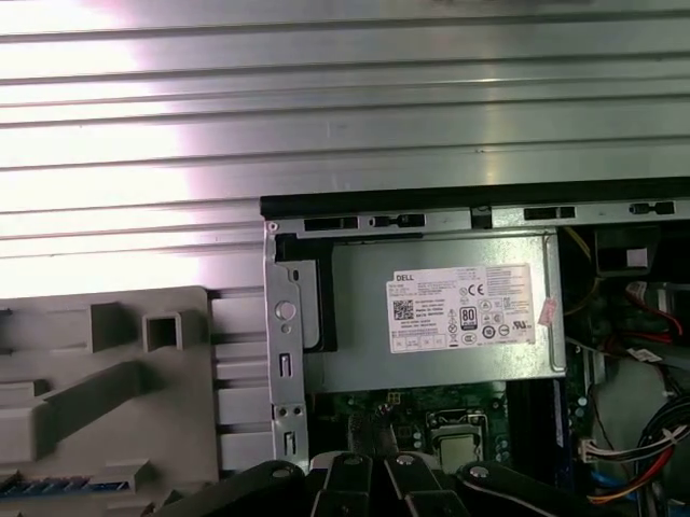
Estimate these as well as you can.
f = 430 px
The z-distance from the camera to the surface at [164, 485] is 36.5 cm.
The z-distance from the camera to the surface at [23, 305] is 36.6 cm.
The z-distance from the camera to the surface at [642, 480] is 31.8 cm.
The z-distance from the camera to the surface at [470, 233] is 22.3 cm.
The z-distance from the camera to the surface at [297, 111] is 38.3 cm.
